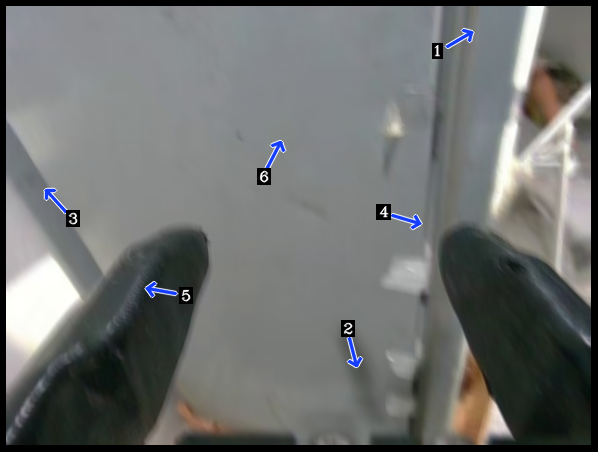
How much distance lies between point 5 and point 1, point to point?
Around 0.216 m.

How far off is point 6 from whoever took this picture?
That's 0.286 m.

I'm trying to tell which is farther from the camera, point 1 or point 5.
Looks like point 1.

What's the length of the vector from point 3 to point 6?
Approximately 0.342 m.

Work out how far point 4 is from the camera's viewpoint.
The depth is 0.285 m.

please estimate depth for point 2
The camera is 0.434 m from point 2.

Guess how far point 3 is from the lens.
It's roughly 0.455 m from the lens.

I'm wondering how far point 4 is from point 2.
It's about 0.225 m.

